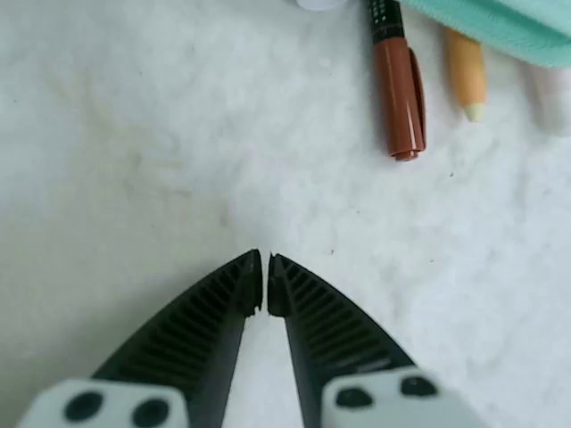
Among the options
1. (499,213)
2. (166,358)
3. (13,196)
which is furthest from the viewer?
(499,213)

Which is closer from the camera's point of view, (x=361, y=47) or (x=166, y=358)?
(x=166, y=358)

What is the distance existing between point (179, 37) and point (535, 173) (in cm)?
18.6

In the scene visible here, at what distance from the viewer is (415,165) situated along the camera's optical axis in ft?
0.651

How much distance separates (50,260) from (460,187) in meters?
0.189

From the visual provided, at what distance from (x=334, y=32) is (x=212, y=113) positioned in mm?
66

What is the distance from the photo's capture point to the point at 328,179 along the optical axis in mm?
183

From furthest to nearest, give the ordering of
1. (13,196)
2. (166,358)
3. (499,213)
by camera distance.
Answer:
(499,213) > (13,196) > (166,358)

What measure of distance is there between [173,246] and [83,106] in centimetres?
6.9

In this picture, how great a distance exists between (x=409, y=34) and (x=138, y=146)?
14.1cm

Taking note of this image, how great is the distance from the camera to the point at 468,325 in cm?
20.1

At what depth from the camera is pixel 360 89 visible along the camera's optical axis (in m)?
0.183

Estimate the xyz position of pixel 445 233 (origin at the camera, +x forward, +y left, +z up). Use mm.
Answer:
(202, -76, -9)

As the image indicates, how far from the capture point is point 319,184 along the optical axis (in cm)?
18.2

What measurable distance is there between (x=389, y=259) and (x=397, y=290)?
1.6cm

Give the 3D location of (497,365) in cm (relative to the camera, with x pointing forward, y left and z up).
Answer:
(20.1, -10.0, -7.5)

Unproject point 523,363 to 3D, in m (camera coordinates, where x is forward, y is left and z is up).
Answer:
(0.202, -0.114, -0.075)

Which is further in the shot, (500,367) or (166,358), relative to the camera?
(500,367)

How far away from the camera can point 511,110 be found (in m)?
0.209

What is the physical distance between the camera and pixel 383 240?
7.58 inches

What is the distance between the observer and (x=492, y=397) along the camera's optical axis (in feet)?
0.653

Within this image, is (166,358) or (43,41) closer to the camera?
(166,358)

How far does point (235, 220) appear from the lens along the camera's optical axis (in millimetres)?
174
